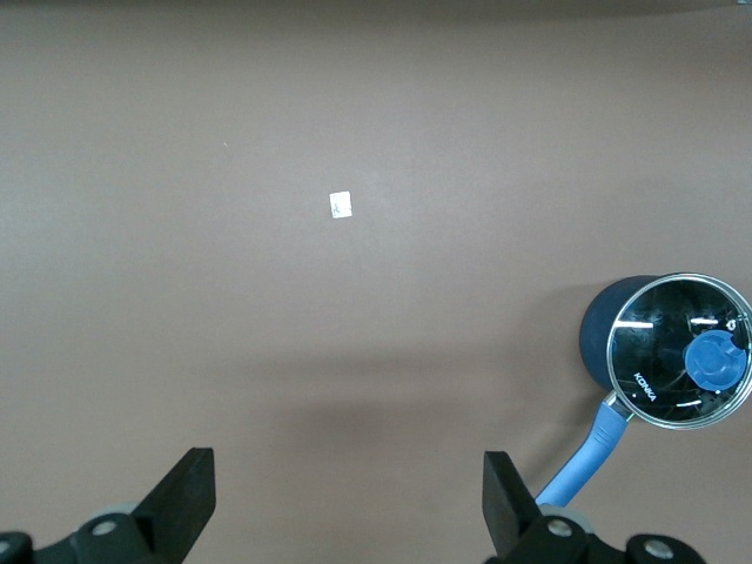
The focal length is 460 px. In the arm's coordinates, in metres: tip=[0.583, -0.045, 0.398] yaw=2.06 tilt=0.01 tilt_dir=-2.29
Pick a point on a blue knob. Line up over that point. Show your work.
Blue knob: pixel (713, 361)
Going straight down, the gripper lands at: (372, 310)
Error right in the image ≈ 0.341 m
Error up in the image ≈ -0.042 m
Image right, in the arm's axes = (cos(yaw), sin(yaw)) = (cos(2.06), sin(2.06)) = (-0.470, 0.883)
Image up, in the arm's axes = (-sin(yaw), cos(yaw)) = (-0.883, -0.470)
Move = error right * image right + error up * image up = 0.341 * (-0.470, 0.883) + (-0.042) * (-0.883, -0.470) = (-0.123, 0.321) m
Target = tip + move = (0.583, -0.045) + (-0.123, 0.321) = (0.460, 0.276) m
Length of the move = sqrt((-0.123)^2 + 0.321^2) = 0.344 m
Lined up before moving (within 0.02 m)? 0.344 >= 0.02, so no
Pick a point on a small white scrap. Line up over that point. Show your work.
Small white scrap: pixel (341, 200)
Going straight down, the gripper lands at: (372, 310)
Error right in the image ≈ -0.035 m
Error up in the image ≈ 0.138 m
Image right, in the arm's axes = (cos(yaw), sin(yaw)) = (cos(2.06), sin(2.06)) = (-0.470, 0.883)
Image up, in the arm's axes = (-sin(yaw), cos(yaw)) = (-0.883, -0.470)
Move = error right * image right + error up * image up = -0.035 * (-0.470, 0.883) + 0.138 * (-0.883, -0.470) = (-0.105, -0.096) m
Target = tip + move = (0.583, -0.045) + (-0.105, -0.096) = (0.478, -0.141) m
Length of the move = sqrt((-0.105)^2 + (-0.096)^2) = 0.142 m
Lined up before moving (within 0.02 m)? 0.142 >= 0.02, so no
